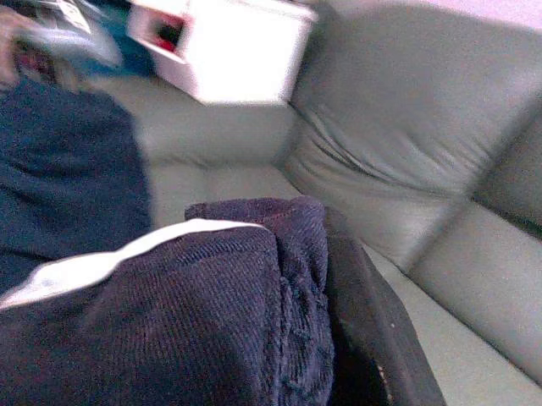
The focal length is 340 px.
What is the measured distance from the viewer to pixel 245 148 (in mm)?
920

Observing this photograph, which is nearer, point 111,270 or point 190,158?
point 111,270

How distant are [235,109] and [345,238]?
2.889ft

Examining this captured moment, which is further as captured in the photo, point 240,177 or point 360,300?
point 240,177

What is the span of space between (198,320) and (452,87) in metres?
0.792

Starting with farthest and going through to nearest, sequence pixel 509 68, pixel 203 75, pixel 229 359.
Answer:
pixel 203 75
pixel 509 68
pixel 229 359

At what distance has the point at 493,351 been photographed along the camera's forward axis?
62.4 centimetres

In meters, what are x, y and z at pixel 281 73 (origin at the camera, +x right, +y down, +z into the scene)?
(0.033, -0.358, 0.962)

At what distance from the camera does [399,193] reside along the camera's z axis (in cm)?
78.2

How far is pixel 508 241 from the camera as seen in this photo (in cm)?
67.1

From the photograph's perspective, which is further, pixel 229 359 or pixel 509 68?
pixel 509 68

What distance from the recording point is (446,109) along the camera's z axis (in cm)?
70.8

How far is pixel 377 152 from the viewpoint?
2.614ft

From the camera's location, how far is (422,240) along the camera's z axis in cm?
76.5

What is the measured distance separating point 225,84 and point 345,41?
1.108 feet

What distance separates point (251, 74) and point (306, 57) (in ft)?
0.648

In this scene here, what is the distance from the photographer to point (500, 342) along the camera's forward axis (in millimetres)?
622

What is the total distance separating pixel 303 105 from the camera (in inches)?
39.08

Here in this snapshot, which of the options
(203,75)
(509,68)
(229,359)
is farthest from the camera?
(203,75)

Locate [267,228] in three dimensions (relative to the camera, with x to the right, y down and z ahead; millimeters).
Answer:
(-1, 6, 73)

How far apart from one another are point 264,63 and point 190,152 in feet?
1.038

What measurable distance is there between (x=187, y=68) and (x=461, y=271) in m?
0.770

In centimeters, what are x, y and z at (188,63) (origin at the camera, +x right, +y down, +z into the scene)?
(-19.5, -32.6, 81.1)
